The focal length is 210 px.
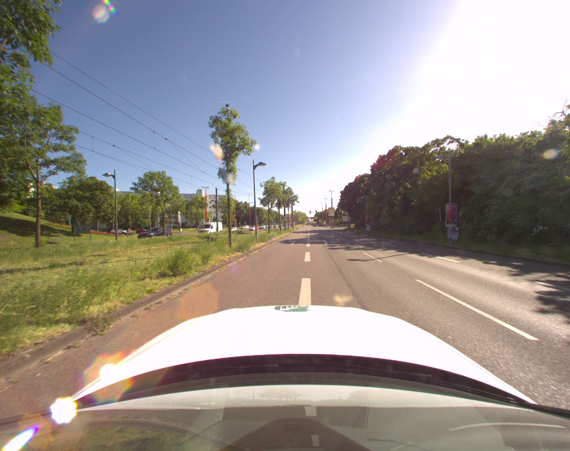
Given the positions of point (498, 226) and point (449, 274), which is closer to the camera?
point (449, 274)

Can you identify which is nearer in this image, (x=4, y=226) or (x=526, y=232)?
(x=526, y=232)

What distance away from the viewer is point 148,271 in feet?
21.2

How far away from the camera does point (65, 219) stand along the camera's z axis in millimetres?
25002

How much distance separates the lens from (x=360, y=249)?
13134 millimetres

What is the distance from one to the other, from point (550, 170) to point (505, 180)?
9.85 ft

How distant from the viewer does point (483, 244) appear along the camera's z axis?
12.5 metres

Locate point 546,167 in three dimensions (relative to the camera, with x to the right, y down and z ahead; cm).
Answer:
(1613, -351, 1335)

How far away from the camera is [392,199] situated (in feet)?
88.9

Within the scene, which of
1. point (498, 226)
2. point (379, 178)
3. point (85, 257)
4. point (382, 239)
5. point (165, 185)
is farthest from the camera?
point (379, 178)

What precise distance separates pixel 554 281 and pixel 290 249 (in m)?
10.3

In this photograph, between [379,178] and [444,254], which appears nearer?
[444,254]

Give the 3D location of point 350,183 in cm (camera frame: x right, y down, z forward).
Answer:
(1522, -997, 5242)

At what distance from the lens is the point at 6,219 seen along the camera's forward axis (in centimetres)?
2563

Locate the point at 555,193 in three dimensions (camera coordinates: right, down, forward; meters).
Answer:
(15.90, -1.82, 12.74)

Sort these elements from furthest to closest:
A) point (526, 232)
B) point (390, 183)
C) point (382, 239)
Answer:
point (390, 183) → point (382, 239) → point (526, 232)

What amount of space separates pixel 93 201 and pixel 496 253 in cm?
4155

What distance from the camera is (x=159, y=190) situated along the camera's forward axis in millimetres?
24020

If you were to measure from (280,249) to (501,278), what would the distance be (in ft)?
31.4

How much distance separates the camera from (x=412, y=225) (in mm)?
24124

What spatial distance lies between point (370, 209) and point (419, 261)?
117 feet

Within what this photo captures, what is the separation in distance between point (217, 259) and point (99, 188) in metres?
32.7

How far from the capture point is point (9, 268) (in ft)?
25.6
